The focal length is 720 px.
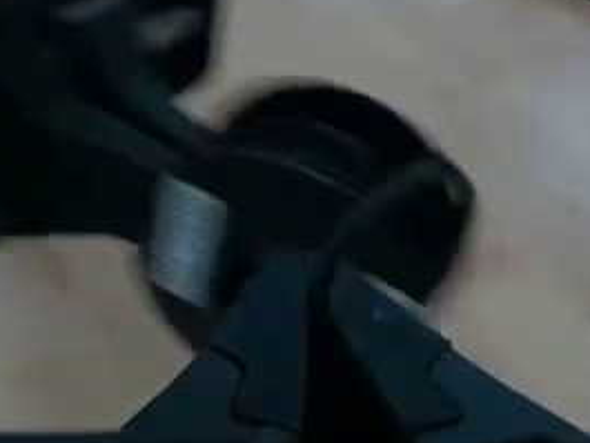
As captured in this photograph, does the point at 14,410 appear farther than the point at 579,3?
No

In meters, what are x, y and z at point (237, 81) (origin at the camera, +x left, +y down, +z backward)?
(0.036, -0.086, -0.434)

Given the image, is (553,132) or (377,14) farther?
(377,14)

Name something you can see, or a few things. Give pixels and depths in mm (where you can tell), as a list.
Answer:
- reel [295,168]: 149 mm
- thin cord [359,228]

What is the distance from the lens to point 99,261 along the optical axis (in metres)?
0.350

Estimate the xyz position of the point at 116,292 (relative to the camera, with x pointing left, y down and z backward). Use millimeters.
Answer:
(84, 33, -336)

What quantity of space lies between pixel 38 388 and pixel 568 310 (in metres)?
0.223

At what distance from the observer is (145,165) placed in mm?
176

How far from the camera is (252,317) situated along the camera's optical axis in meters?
0.083

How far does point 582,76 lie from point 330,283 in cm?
35.5

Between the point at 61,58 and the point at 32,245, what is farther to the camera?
the point at 32,245

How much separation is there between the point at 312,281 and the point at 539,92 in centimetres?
34.0

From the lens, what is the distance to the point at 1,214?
189 mm

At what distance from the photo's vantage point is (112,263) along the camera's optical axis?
0.348m

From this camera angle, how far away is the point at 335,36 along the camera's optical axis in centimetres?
45.6

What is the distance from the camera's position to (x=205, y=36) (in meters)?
0.255

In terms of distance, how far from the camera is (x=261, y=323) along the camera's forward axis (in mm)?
81

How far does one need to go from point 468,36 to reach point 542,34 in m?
0.042
